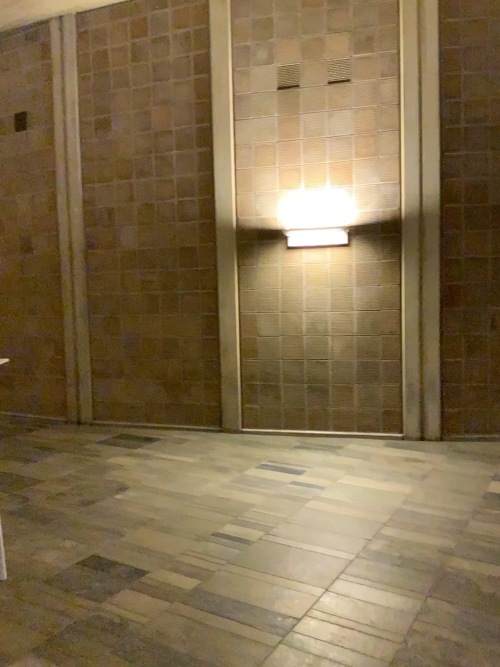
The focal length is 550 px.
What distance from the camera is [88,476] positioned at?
4.52 metres

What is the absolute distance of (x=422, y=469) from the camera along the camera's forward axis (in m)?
4.51

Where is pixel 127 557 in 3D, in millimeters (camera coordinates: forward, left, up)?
(3139, 688, -1312)

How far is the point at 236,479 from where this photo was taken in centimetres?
445

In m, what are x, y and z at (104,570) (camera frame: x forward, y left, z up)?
(3.00, 0.78, -1.32)

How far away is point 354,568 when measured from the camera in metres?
2.96

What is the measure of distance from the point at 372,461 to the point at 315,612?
2.34 meters

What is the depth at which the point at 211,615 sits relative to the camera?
2.56 m

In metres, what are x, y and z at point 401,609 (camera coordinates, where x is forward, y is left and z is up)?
(2.56, -0.70, -1.31)

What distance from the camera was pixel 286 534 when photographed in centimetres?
341

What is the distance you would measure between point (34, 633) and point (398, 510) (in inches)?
92.0

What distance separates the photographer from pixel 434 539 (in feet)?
10.8

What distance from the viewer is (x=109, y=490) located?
4.22 meters

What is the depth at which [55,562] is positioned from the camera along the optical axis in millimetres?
3090
